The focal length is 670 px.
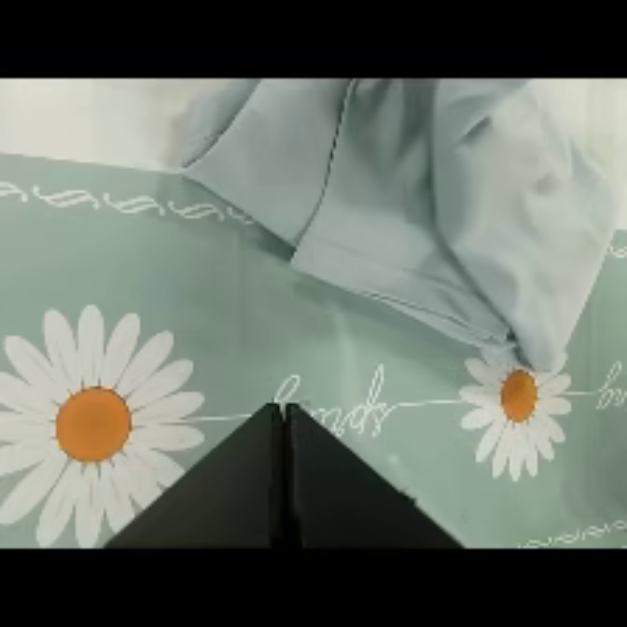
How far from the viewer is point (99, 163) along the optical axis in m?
0.339

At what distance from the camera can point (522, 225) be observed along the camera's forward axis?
19.82 inches

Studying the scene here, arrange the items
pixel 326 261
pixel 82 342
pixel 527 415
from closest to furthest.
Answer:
pixel 82 342 < pixel 326 261 < pixel 527 415

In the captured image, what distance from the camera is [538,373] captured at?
20.26 inches

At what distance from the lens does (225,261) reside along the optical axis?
0.375m

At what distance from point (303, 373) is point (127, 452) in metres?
0.114

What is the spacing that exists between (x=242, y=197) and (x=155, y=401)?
124 mm

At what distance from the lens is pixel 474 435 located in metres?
0.477

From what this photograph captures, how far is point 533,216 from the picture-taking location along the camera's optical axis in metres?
0.510

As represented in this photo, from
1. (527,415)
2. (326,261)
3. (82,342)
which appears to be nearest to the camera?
(82,342)

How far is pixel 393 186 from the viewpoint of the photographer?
1.437 feet

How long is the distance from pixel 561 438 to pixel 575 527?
0.243 feet

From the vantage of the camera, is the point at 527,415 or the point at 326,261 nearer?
the point at 326,261

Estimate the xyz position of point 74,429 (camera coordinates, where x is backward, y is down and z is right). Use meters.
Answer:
(-0.331, 0.052, -0.107)

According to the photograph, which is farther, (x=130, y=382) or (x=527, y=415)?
(x=527, y=415)

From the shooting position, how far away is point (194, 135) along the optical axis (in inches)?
14.39

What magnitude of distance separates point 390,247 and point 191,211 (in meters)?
0.139

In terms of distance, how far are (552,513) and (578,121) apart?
310 mm

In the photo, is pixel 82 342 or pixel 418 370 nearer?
pixel 82 342

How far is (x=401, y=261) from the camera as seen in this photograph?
0.443 meters

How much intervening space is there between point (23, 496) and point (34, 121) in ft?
0.588

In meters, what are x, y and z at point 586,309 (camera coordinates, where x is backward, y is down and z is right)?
(-0.545, -0.012, 0.239)

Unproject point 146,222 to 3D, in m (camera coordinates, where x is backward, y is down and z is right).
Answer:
(-0.352, -0.053, -0.076)
